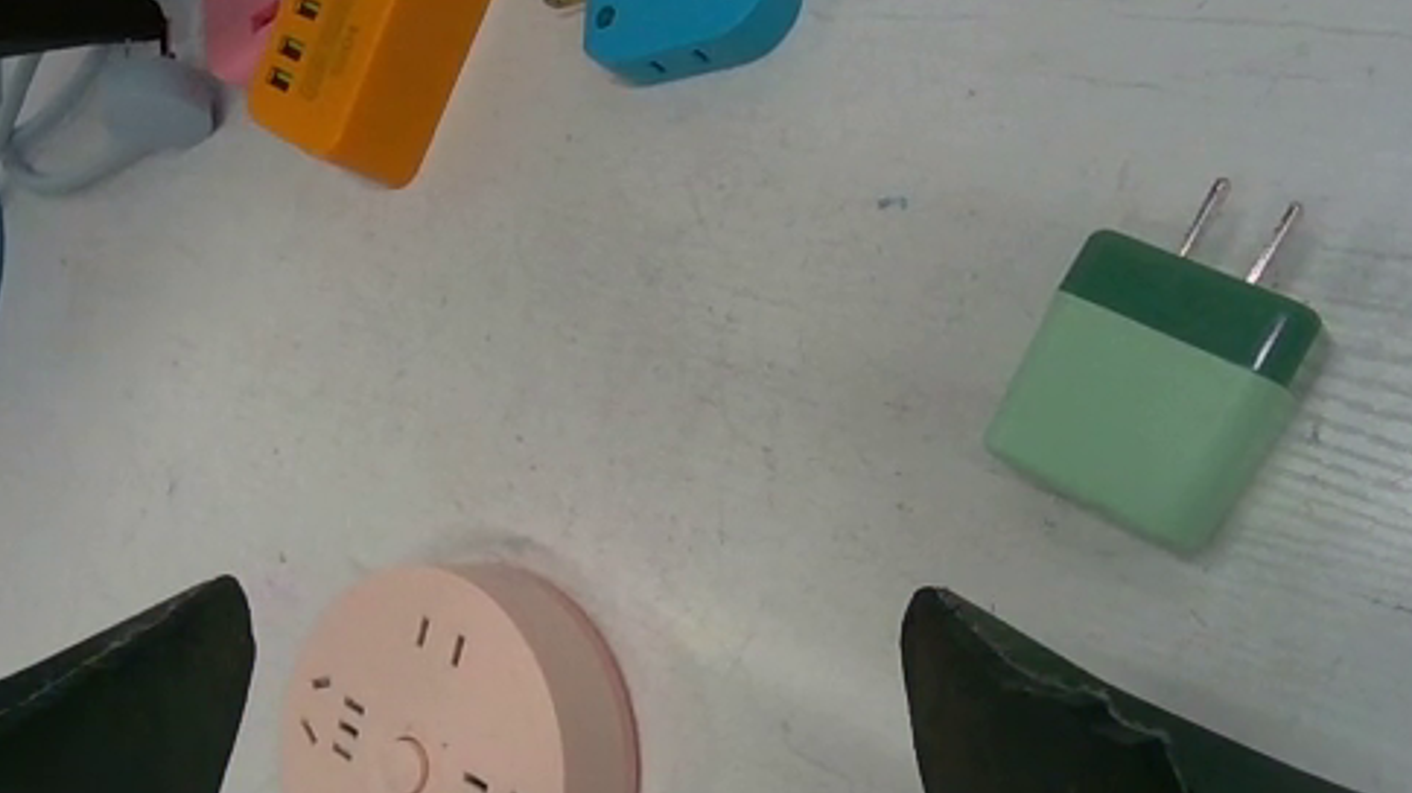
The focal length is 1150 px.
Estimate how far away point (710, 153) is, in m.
0.279
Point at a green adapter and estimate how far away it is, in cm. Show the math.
Location: (1153, 389)
Opposite edges: (1059, 290), (1293, 407)
Apparent size = sqrt((1293 - 1059)**2 + (407 - 290)**2) = 262 px
Actual size ~ 4.3 cm
Distance = focal length * actual size / apparent size = 1150 * 4.3 / 262 = 18.9 cm
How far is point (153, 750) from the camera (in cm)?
12.0
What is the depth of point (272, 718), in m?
0.358
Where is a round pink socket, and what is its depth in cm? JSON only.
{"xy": [459, 774], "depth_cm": 27.3}
